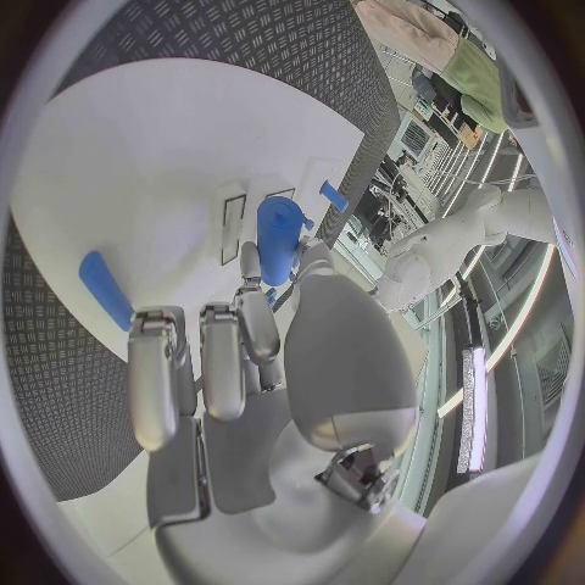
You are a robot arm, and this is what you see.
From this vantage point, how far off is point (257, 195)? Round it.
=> 12 cm.
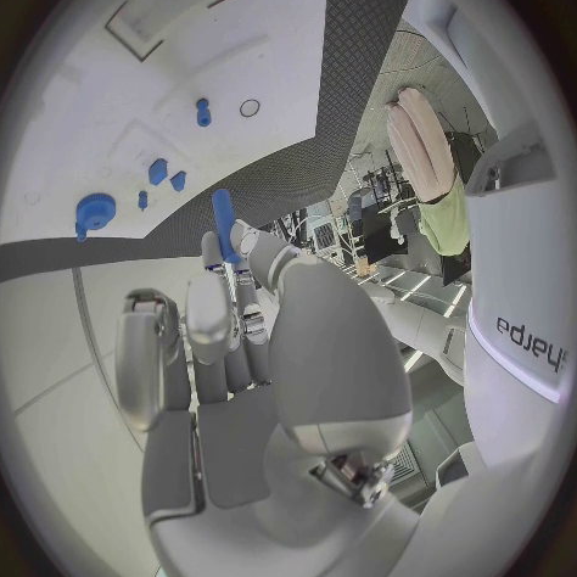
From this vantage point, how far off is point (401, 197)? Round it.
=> 172 cm.
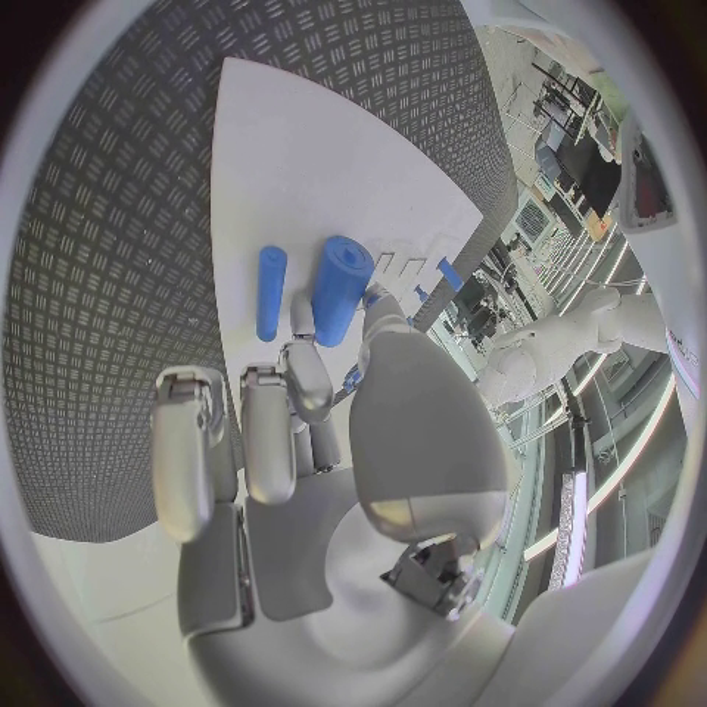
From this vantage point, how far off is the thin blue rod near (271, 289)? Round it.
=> 10 cm.
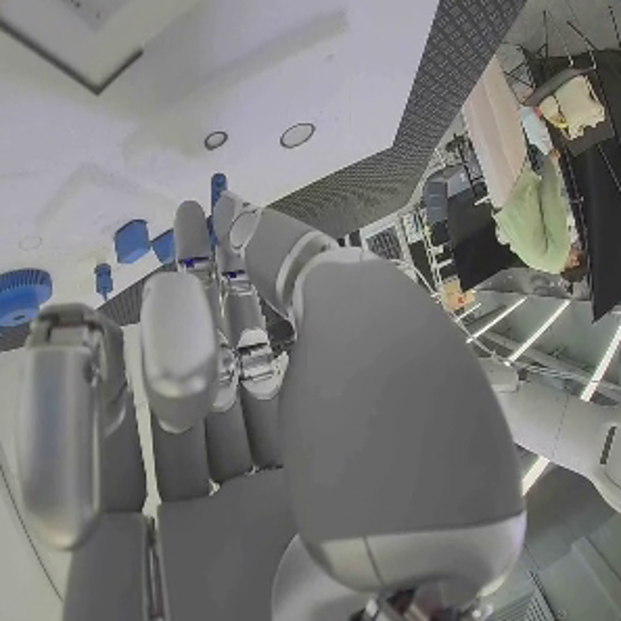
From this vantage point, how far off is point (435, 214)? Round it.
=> 175 cm.
